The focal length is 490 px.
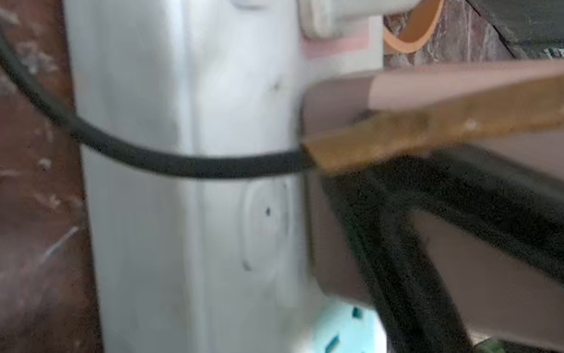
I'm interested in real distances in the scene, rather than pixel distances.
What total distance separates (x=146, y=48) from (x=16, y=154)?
0.095ft

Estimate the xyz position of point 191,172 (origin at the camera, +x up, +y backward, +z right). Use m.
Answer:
(0.001, -0.064, -0.012)

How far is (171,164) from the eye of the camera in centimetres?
6.5

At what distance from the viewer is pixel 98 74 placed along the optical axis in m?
0.076

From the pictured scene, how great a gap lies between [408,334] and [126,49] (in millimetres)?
61

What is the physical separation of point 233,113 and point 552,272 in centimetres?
4.7

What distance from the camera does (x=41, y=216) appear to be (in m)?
0.081

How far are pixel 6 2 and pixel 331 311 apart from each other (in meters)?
0.089

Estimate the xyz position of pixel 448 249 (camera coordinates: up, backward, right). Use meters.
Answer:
(-0.011, -0.087, 0.026)

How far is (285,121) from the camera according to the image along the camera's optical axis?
0.090 meters

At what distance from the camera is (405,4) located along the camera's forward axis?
8.9cm

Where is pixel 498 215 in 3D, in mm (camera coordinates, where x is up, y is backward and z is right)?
(-5, -73, 29)

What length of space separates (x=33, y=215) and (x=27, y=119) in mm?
16

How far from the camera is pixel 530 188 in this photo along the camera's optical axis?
0.070 m

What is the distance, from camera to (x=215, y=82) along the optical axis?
0.074 metres

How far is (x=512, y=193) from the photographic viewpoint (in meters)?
0.071

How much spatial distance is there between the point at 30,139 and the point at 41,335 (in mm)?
33

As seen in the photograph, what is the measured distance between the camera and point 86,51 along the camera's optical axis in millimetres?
76
